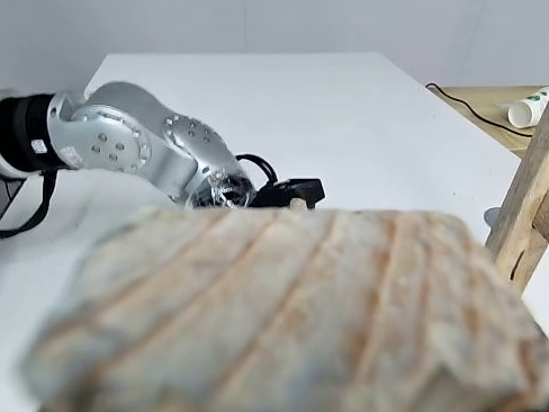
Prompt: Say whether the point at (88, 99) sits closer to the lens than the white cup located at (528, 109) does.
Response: yes

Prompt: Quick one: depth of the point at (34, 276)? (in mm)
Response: around 330 millimetres

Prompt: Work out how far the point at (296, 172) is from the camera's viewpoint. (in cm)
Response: around 44.7 centimetres

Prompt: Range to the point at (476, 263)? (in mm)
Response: around 74 millimetres

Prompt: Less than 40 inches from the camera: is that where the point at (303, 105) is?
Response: yes

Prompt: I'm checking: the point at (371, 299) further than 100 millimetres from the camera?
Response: no

